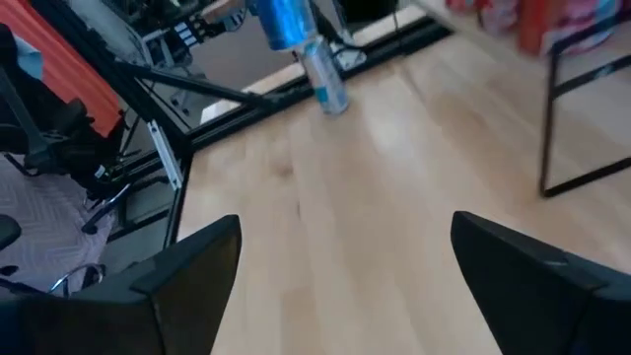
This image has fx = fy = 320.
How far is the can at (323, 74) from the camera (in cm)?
55.4
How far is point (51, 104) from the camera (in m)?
2.197
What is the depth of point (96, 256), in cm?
204.0
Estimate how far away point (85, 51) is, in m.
0.556
